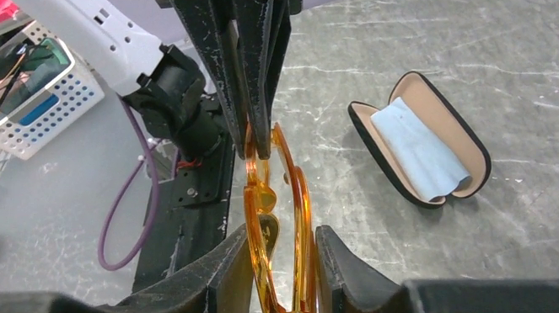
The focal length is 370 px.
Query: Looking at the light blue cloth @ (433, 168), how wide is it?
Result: 53 millimetres
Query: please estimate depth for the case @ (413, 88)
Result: 418 millimetres
